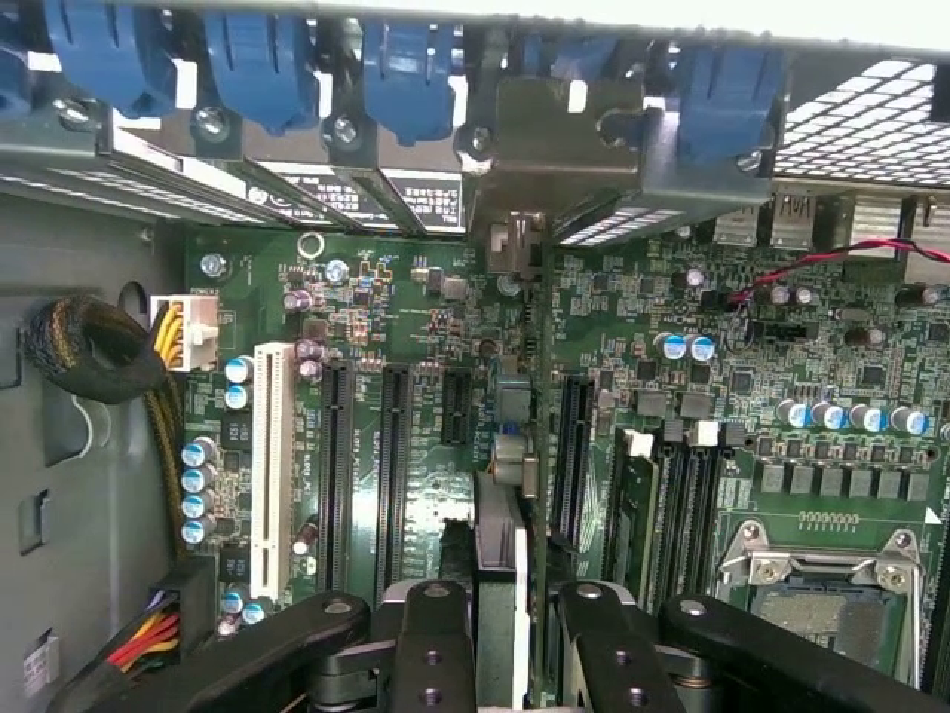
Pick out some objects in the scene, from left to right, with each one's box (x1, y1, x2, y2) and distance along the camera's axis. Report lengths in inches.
blue plastic clip: [45, 0, 177, 119]; 2.9 in
cylindrical capacitor: [180, 465, 217, 493]; 7.8 in
cylindrical capacitor: [181, 435, 217, 468]; 7.8 in
cylindrical capacitor: [181, 515, 217, 545]; 7.8 in
cylindrical capacitor: [181, 490, 214, 520]; 7.8 in
blue plastic clip: [203, 12, 319, 135]; 2.9 in
cylindrical capacitor: [224, 355, 254, 385]; 7.6 in
white PCI slot: [251, 342, 294, 600]; 7.4 in
black expansion slot: [316, 361, 355, 591]; 7.8 in
blue plastic clip: [362, 21, 456, 146]; 2.9 in
black expansion slot: [376, 364, 413, 605]; 7.9 in
black expansion slot: [552, 374, 595, 548]; 7.9 in
cylindrical capacitor: [653, 333, 687, 361]; 7.6 in
blue plastic clip: [675, 46, 785, 165]; 2.9 in
cylindrical capacitor: [776, 398, 808, 428]; 7.8 in
cylindrical capacitor: [810, 401, 846, 431]; 7.8 in
cylindrical capacitor: [849, 404, 886, 432]; 7.8 in
cylindrical capacitor: [889, 407, 929, 435]; 7.8 in
cylindrical capacitor: [895, 285, 941, 307]; 7.6 in

